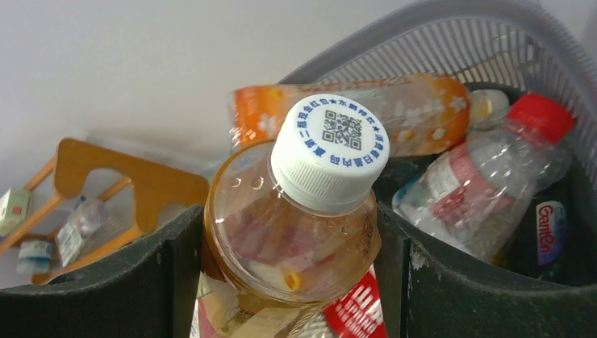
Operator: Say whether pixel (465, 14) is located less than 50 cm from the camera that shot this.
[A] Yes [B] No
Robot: A
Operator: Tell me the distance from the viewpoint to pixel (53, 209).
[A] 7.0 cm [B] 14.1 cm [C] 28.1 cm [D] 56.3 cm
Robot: D
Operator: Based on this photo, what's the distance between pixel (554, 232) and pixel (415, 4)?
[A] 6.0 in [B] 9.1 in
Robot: B
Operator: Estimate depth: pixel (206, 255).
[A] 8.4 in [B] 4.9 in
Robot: B
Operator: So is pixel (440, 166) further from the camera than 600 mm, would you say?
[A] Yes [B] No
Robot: B
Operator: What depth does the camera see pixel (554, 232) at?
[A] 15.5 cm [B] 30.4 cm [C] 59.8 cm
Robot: B
